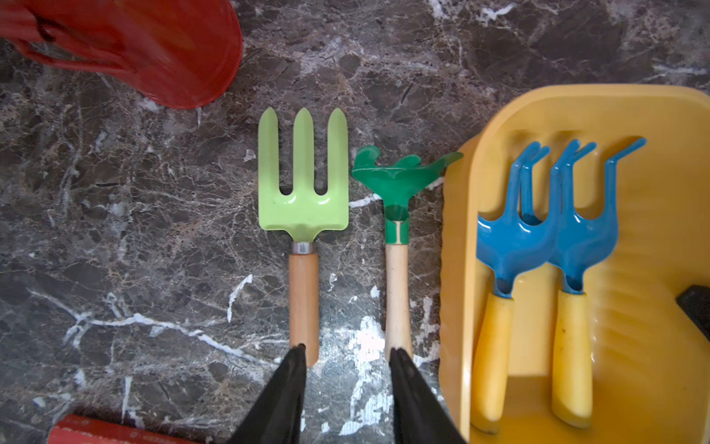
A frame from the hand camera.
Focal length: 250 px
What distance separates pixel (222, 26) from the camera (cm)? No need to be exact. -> about 16 cm
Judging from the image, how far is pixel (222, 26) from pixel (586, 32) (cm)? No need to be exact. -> about 27 cm
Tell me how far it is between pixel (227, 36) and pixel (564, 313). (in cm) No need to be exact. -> about 31 cm
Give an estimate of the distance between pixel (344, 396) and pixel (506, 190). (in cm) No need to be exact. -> about 21 cm
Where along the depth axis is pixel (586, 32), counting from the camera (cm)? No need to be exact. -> about 20 cm
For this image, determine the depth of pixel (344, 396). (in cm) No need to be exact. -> about 21 cm
